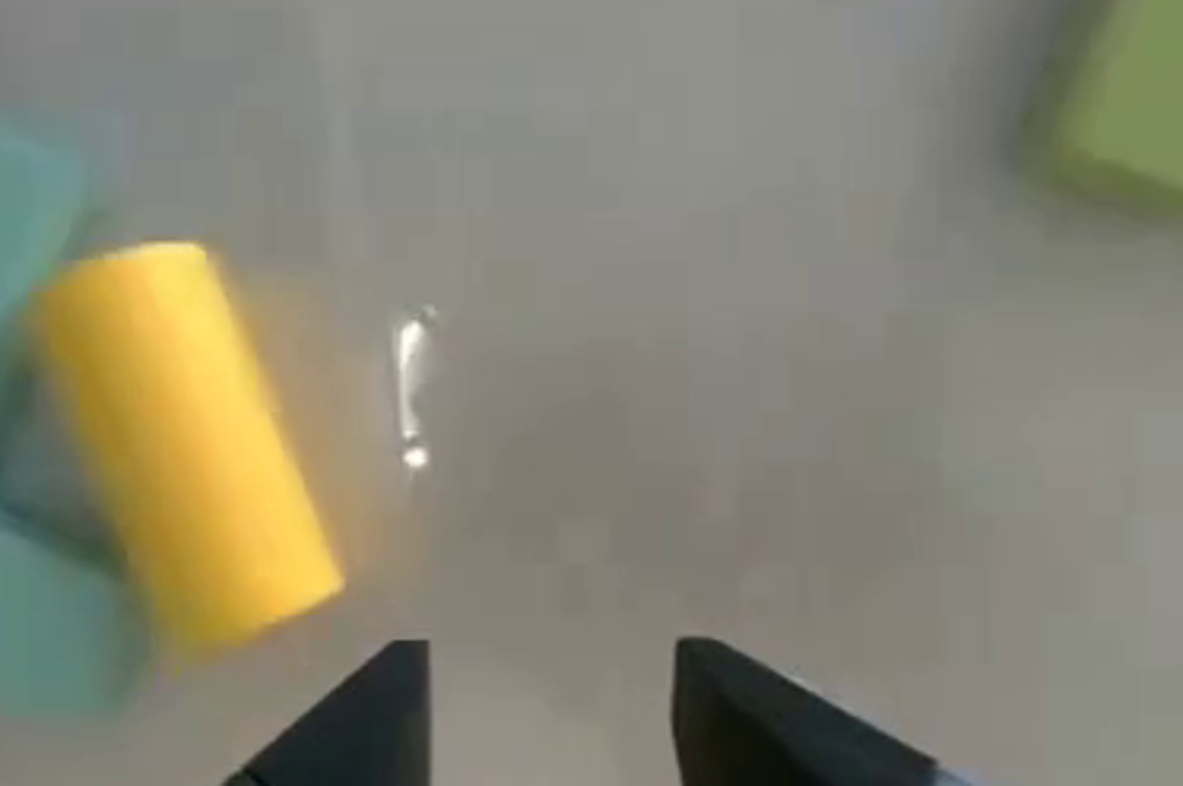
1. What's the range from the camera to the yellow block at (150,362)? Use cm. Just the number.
16.4
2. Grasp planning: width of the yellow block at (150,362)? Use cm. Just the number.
3.1
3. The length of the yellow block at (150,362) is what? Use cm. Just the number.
6.4
